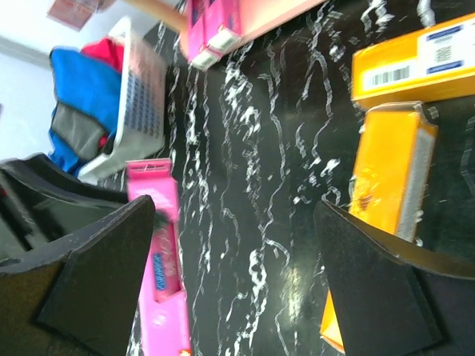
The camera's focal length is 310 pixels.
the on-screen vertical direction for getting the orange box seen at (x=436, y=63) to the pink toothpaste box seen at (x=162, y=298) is down
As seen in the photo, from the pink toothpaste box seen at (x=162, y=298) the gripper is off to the right.
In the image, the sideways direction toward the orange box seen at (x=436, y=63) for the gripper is right.
